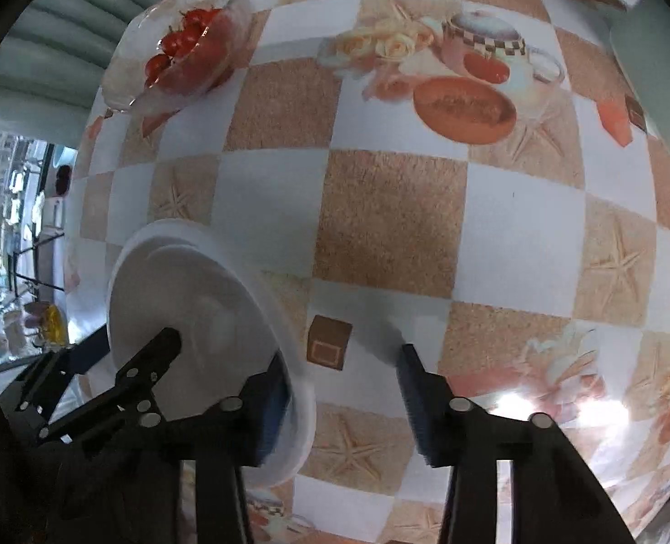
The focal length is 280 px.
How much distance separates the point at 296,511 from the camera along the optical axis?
15.1 centimetres

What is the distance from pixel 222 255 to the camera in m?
0.098

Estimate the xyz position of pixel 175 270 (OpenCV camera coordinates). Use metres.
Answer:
(-0.084, -0.001, 0.131)

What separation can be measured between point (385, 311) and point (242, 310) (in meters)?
0.072

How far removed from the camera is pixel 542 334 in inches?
4.27

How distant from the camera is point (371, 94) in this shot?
0.415 feet

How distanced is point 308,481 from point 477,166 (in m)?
0.209

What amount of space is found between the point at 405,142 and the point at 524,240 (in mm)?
74

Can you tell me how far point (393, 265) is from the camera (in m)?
0.128

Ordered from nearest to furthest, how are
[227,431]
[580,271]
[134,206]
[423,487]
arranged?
[227,431], [580,271], [423,487], [134,206]

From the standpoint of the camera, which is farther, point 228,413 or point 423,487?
point 423,487

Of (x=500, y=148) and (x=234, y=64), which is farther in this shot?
(x=234, y=64)

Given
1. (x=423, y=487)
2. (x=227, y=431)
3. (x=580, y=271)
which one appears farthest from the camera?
(x=423, y=487)

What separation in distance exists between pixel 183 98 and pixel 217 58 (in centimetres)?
3.7

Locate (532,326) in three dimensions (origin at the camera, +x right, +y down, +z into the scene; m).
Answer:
(0.096, 0.026, 0.110)

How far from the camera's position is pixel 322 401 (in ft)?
0.461

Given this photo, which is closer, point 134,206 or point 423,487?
point 423,487

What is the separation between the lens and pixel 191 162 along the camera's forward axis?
0.522ft

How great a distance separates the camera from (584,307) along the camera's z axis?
10.1 cm

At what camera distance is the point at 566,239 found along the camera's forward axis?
0.339ft

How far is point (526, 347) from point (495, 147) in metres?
0.100

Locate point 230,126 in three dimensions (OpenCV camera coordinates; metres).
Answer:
(-0.065, -0.091, 0.150)

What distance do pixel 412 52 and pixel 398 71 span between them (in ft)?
0.057
